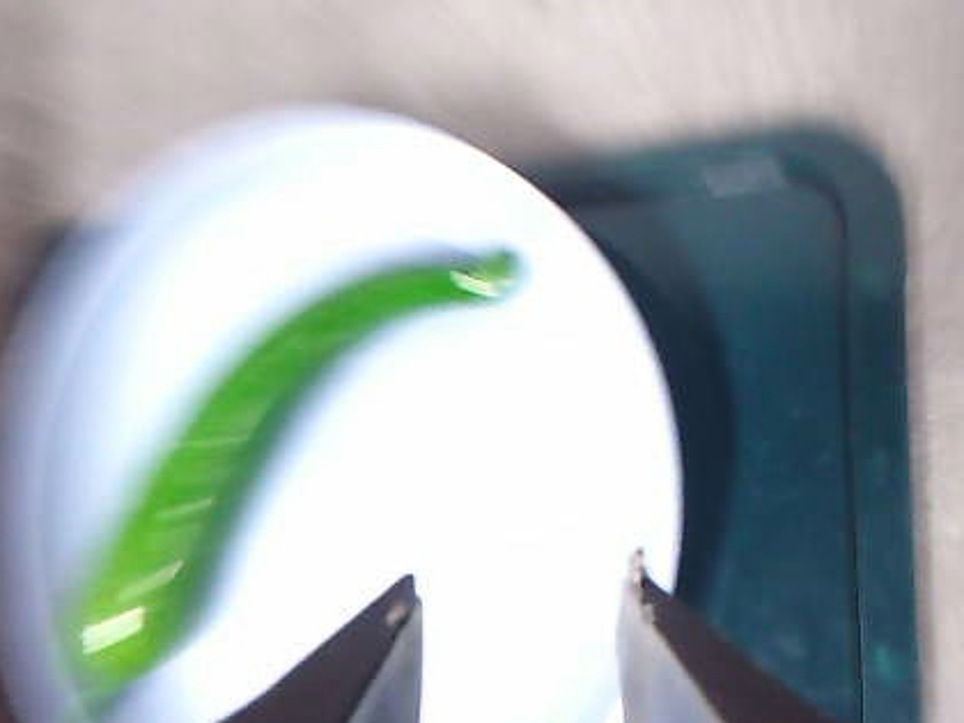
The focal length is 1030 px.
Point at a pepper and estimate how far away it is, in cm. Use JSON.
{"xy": [253, 428], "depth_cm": 27.6}
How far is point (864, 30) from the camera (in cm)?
24.0
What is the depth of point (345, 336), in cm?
27.1
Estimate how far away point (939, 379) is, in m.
0.229
